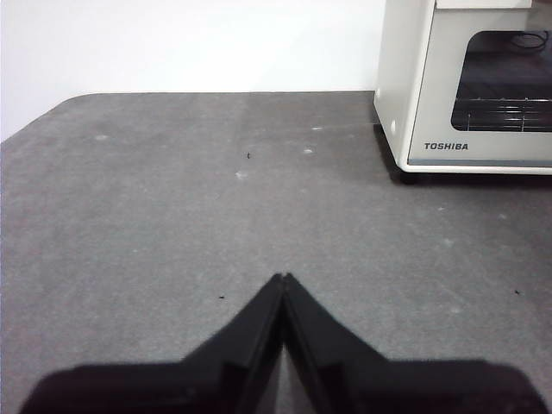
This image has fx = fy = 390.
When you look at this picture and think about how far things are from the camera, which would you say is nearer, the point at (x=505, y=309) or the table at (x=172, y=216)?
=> the point at (x=505, y=309)
